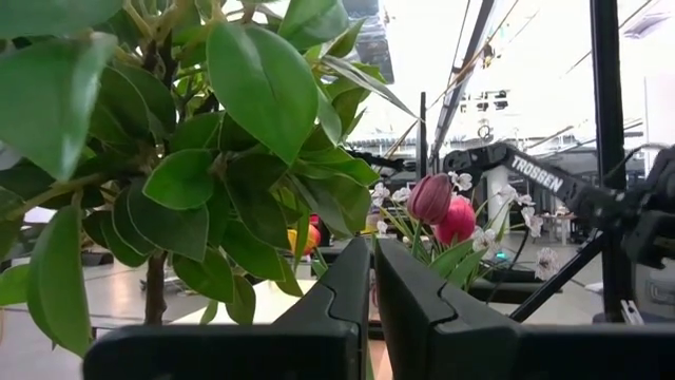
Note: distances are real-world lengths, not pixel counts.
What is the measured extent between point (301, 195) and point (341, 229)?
20 millimetres

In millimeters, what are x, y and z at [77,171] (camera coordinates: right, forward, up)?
(-89, 114, 7)

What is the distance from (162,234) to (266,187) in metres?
0.041

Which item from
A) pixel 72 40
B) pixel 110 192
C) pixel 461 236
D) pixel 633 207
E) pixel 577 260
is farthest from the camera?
pixel 577 260

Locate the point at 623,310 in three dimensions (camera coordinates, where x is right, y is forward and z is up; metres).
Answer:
(0.524, 0.624, -0.218)

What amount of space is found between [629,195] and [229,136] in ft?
1.919

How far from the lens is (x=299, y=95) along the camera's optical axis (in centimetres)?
8.7

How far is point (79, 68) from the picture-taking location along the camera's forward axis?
0.066 metres

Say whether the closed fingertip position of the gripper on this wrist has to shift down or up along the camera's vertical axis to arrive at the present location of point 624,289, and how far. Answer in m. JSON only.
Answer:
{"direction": "down", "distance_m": 0.162}

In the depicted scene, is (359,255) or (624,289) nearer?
(359,255)

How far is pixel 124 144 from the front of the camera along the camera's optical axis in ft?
0.340

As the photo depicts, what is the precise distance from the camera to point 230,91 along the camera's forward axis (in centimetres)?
8.0

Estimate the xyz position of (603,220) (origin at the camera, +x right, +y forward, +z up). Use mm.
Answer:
(402, 516, -41)

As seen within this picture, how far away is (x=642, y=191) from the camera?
1.545 ft

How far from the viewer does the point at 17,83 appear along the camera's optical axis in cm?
6.3

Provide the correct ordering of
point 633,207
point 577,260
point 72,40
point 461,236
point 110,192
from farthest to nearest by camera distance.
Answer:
point 577,260, point 633,207, point 461,236, point 110,192, point 72,40

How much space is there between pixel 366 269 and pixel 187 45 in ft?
0.397

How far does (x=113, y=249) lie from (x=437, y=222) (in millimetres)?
264

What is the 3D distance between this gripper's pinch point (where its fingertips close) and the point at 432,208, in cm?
21.1

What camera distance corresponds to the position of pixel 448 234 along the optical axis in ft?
1.050

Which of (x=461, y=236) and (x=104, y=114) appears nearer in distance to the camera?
(x=104, y=114)

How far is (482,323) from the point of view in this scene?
0.186 ft

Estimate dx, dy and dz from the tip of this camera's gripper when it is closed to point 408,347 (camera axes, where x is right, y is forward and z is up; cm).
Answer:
(0.4, -3.9, -1.3)

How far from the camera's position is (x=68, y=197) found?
108 millimetres

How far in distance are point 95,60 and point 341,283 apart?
6.6cm

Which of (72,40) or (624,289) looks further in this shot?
(624,289)

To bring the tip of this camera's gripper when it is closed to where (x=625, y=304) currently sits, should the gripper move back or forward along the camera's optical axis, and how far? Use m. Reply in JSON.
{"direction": "forward", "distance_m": 0.514}
